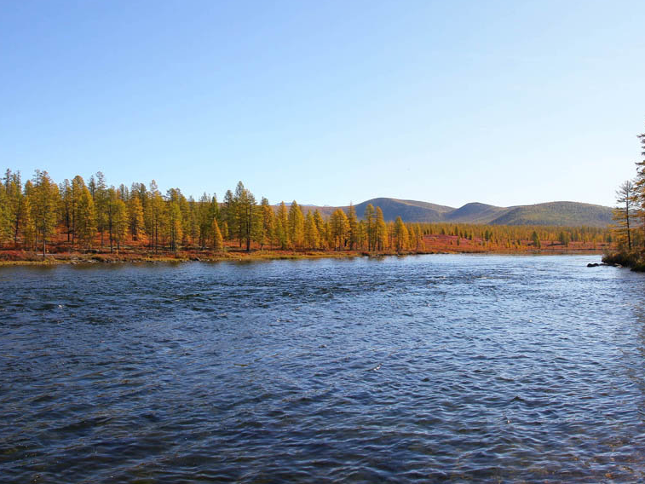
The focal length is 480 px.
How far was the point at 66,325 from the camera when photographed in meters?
25.2

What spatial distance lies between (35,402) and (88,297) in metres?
25.5

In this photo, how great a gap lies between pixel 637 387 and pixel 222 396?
1191 centimetres

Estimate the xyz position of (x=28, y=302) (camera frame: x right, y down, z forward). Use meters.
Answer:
(-19.71, 4.07, 33.72)

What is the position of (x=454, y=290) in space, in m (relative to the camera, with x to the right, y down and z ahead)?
(11.57, 4.24, 41.13)

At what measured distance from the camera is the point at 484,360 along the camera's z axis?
55.7 ft

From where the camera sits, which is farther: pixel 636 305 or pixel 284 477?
pixel 636 305

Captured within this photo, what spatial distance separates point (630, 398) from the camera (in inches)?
497

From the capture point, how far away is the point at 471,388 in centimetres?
1398

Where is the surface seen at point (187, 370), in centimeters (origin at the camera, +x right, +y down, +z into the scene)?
(-446, 429, 1654)

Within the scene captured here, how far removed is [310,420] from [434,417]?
3040mm

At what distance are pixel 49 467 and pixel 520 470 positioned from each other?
29.6 feet

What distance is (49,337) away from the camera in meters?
22.2

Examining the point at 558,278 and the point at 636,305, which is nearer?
the point at 636,305

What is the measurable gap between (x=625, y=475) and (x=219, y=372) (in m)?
11.7

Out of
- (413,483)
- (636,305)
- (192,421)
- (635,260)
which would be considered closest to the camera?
(413,483)

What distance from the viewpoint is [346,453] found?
1001 cm

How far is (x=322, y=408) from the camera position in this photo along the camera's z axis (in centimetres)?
1273

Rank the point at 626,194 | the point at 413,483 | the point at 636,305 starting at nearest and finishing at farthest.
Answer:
1. the point at 413,483
2. the point at 636,305
3. the point at 626,194

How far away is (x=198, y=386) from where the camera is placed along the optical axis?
14723 millimetres

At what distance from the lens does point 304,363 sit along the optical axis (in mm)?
17310

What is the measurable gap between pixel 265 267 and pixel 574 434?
68.7m

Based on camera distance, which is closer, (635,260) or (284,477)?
(284,477)
